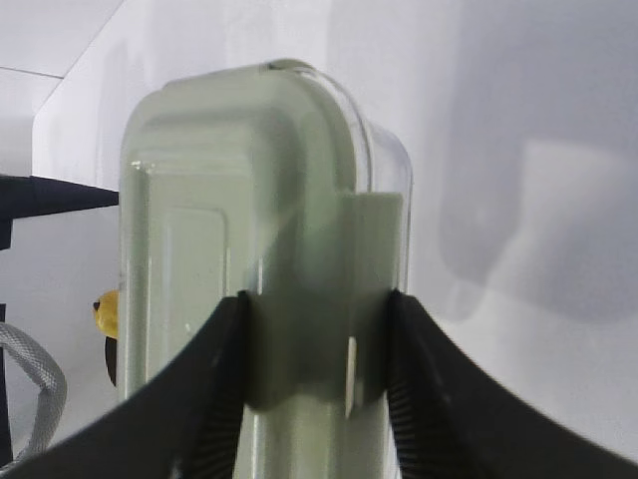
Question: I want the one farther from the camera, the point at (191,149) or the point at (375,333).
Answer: point at (191,149)

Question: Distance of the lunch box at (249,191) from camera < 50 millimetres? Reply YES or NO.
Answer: NO

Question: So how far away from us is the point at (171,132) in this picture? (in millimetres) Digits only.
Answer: 137

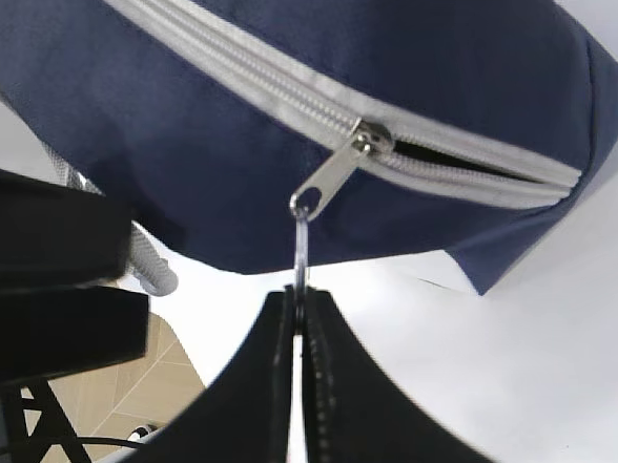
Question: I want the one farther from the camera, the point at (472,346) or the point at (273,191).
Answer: point at (472,346)

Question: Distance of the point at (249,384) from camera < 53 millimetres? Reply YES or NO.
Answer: NO

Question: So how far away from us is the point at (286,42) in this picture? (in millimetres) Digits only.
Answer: 113

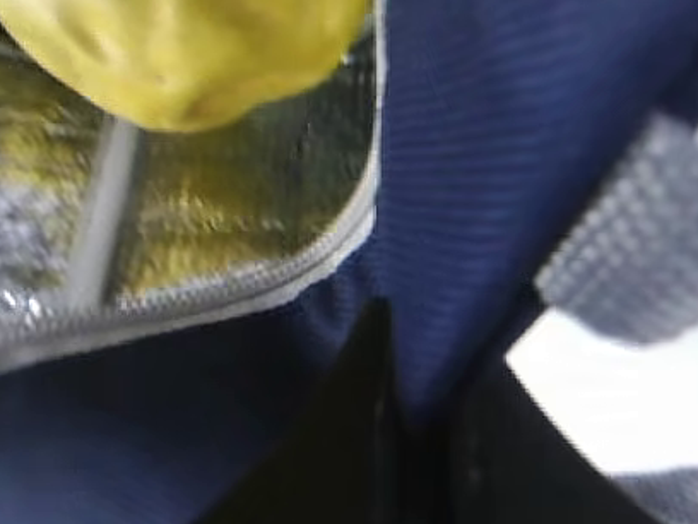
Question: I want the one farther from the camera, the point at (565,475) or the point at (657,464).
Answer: point at (657,464)

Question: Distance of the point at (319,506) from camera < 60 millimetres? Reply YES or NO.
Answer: NO

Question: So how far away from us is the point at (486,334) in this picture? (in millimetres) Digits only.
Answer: 93

